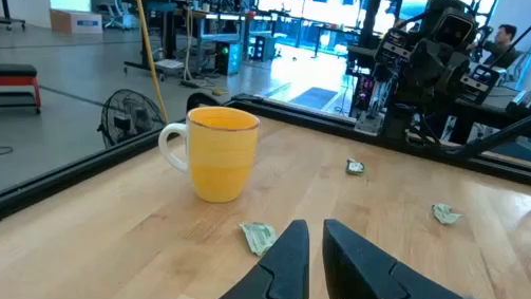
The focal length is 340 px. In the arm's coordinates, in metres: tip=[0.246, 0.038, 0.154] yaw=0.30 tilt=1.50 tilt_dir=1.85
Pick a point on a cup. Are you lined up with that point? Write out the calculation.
Cup: pixel (219, 130)
Where the gripper would land if it went straight down: below the image
Error right in the image ≈ -0.069 m
Error up in the image ≈ 0.268 m
Image right, in the arm's axes = (cos(yaw), sin(yaw)) = (cos(0.30), sin(0.30)) = (0.955, 0.296)
Image up, in the arm's axes = (-sin(yaw), cos(yaw)) = (-0.296, 0.955)
Move = error right * image right + error up * image up = -0.069 * (0.955, 0.296) + 0.268 * (-0.296, 0.955) = (-0.145, 0.236) m
New position = tip + move = (0.246, 0.038) + (-0.145, 0.236) = (0.101, 0.274) m
Length of the move = sqrt((-0.145)^2 + 0.236^2) = 0.277 m
Lined up (within 0.02 m)? 0.277 >= 0.02, so no
